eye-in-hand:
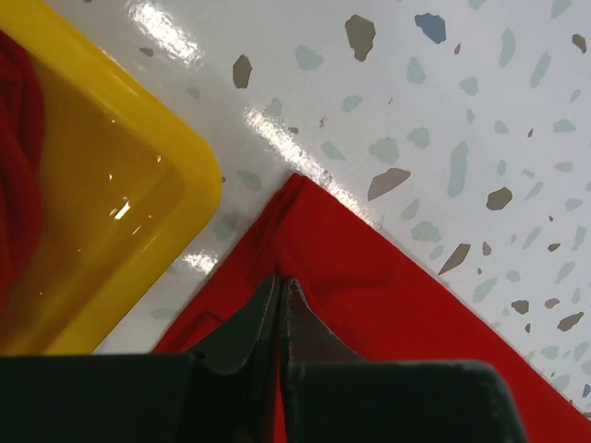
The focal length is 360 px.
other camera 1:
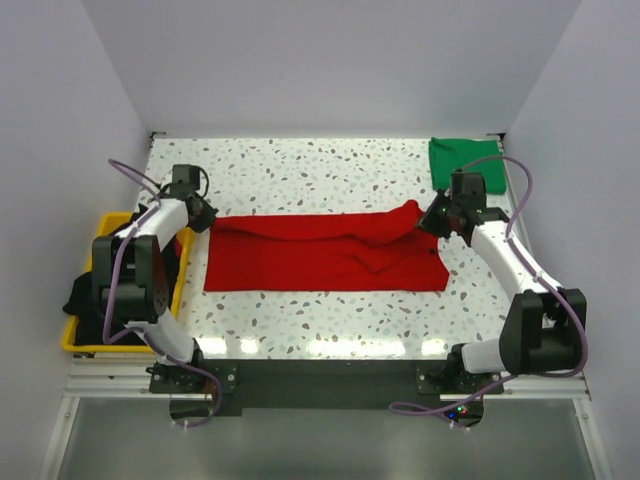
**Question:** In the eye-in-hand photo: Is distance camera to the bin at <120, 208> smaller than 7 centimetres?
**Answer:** No

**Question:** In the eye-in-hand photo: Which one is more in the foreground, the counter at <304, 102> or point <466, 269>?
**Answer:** The counter at <304, 102>

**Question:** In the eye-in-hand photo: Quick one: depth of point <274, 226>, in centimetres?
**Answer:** 18.2 centimetres

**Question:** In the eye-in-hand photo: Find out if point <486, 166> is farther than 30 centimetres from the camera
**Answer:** No

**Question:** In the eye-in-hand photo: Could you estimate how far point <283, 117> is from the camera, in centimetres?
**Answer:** 17.0 centimetres

